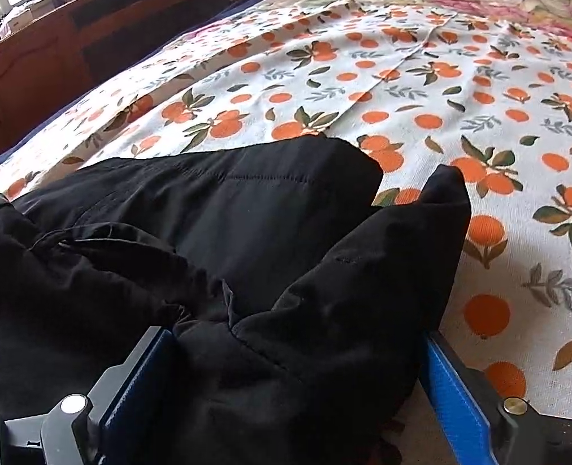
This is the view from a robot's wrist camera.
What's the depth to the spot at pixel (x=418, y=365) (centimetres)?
10.5cm.
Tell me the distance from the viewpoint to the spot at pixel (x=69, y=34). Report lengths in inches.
32.1in.
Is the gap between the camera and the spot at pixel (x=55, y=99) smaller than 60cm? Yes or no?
No.
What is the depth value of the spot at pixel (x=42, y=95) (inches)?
32.0in.
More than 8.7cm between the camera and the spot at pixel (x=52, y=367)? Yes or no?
Yes.
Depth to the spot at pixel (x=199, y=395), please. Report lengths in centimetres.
9.4cm.
